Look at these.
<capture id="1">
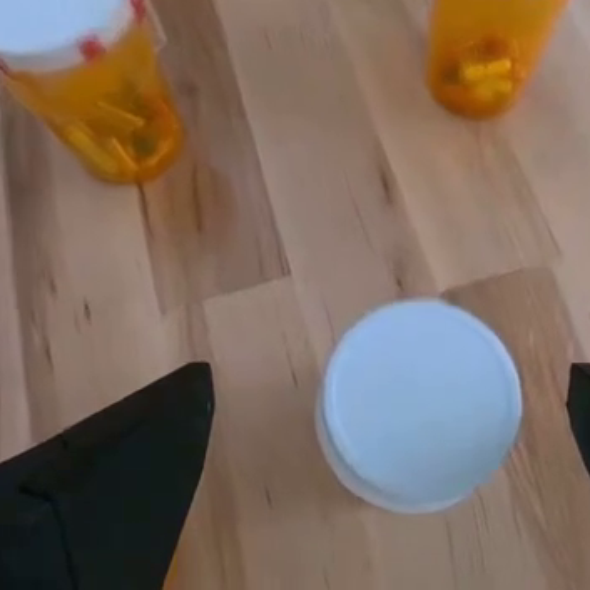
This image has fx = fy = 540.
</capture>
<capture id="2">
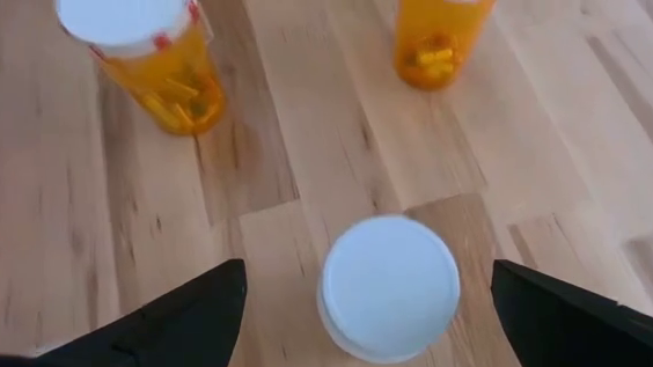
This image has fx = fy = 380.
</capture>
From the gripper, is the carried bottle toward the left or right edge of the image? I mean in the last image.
right
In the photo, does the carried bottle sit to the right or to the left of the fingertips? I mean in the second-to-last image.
right
